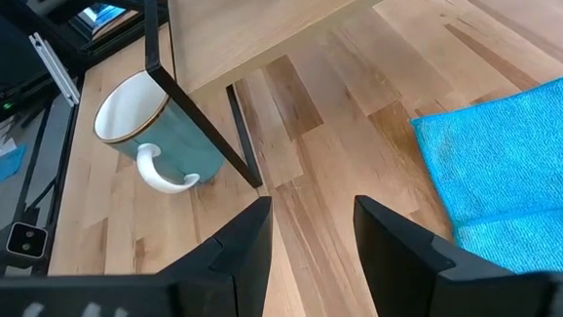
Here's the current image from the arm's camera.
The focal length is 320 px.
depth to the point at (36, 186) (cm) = 215.1
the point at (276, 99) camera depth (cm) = 41.5
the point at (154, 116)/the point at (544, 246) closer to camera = point at (544, 246)
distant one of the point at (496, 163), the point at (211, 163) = point at (211, 163)
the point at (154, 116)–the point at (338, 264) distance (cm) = 21.4
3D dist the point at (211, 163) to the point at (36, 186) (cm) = 238.1
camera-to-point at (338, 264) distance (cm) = 27.6
